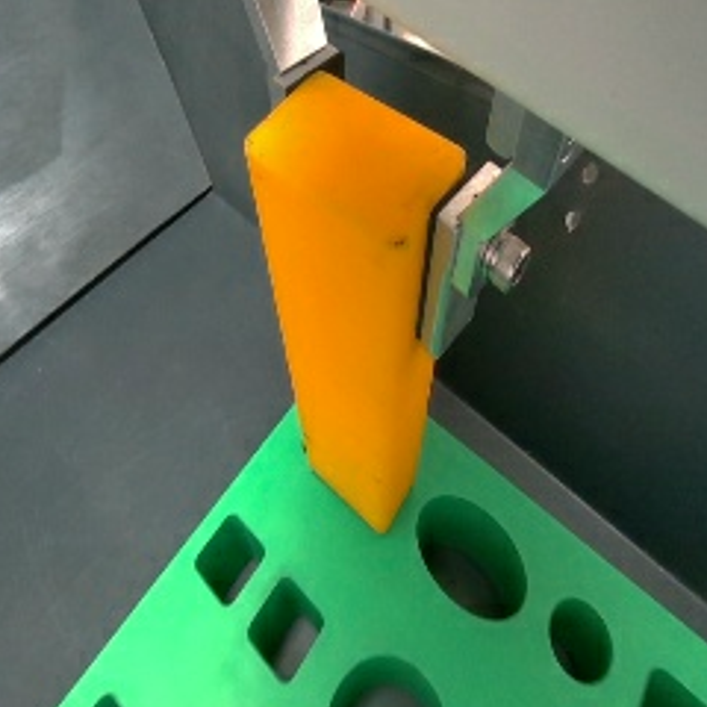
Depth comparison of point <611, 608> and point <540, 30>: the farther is point <611, 608>.
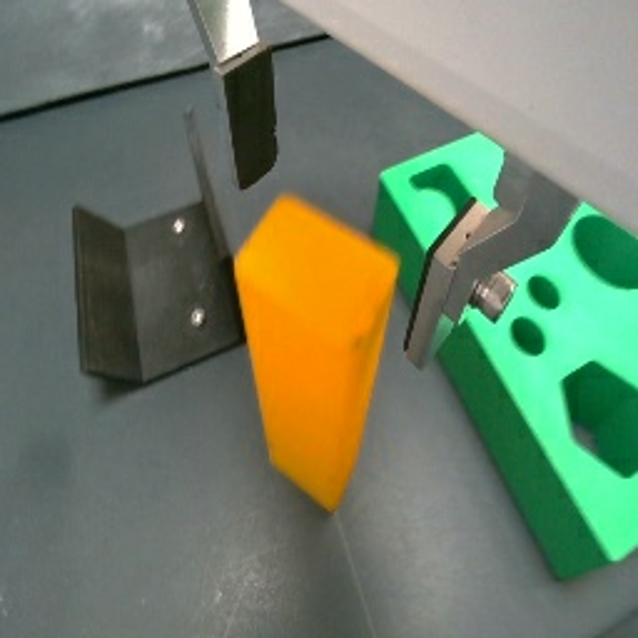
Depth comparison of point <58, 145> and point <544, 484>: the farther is point <58, 145>.
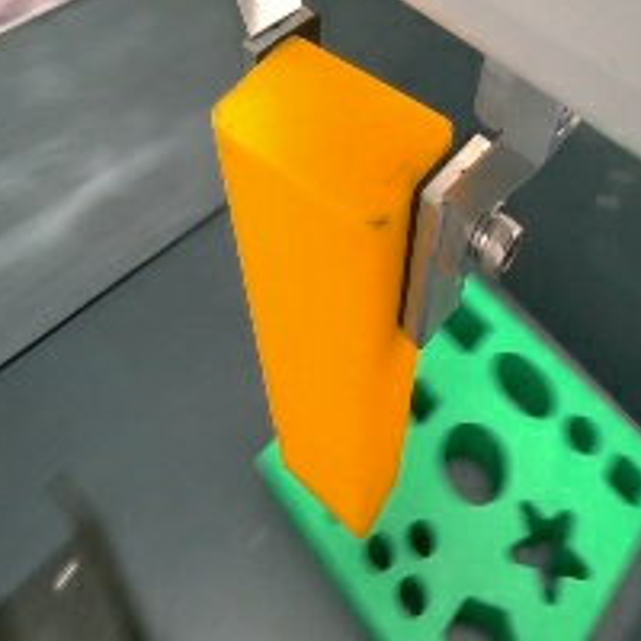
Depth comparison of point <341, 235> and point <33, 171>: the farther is point <33, 171>.
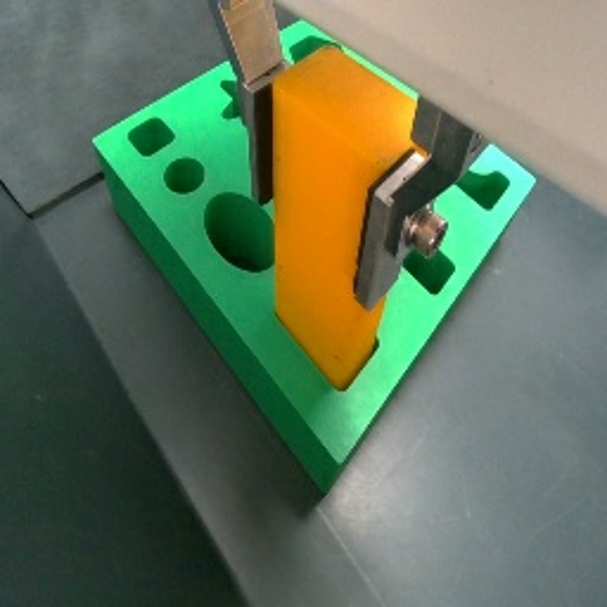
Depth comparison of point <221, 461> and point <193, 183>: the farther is point <193, 183>.
